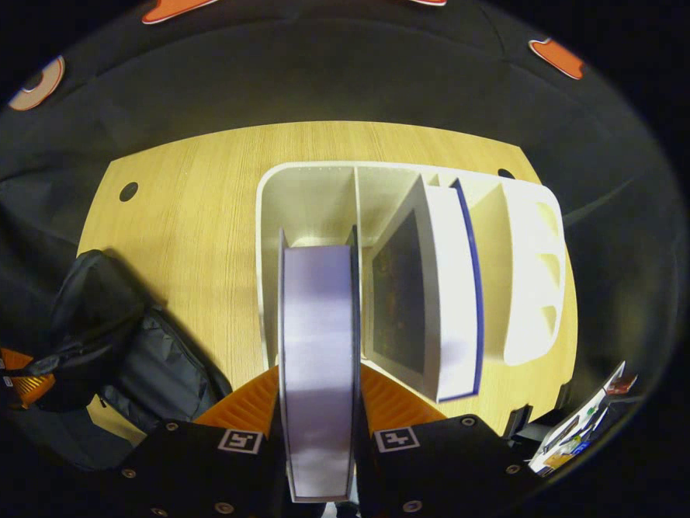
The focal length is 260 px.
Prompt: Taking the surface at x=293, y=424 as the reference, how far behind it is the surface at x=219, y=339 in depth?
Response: 0.233 meters.

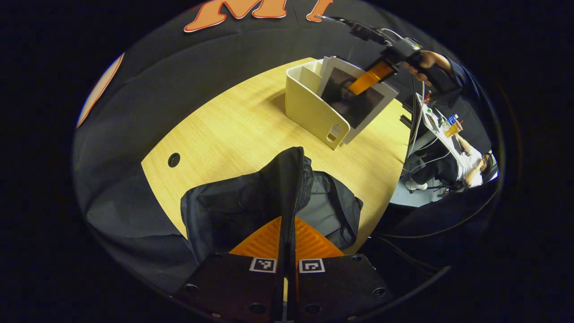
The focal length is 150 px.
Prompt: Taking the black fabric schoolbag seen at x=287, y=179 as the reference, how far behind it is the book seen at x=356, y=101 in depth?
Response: 0.089 meters.

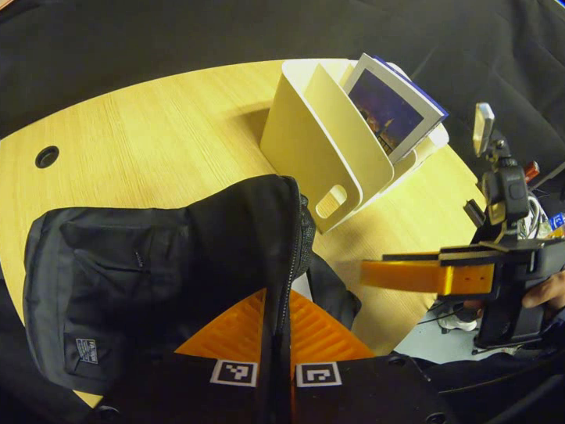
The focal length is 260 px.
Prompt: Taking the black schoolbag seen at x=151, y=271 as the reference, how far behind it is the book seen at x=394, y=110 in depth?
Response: 0.062 meters.

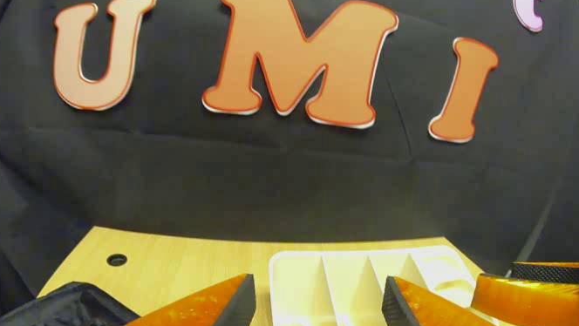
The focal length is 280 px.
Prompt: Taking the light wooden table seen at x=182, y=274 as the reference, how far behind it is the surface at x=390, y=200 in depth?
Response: 0.135 meters.

